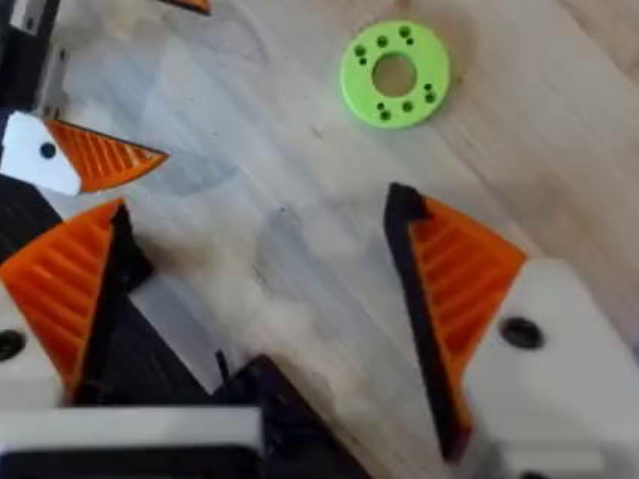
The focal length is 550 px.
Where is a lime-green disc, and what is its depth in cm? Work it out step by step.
Position in the image: (406, 38)
Edges: (341, 74), (449, 74)
Apparent size = 449 - 341 = 108 px
Actual size ≈ 8.9 cm
Distance from the camera = focal length × actual size / apparent size = 550 × 8.9 / 108 = 45.3 cm
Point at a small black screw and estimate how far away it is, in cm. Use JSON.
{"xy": [6, 343], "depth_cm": 15.0}
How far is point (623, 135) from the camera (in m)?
0.456
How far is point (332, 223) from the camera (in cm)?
49.7
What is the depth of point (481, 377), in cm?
12.2
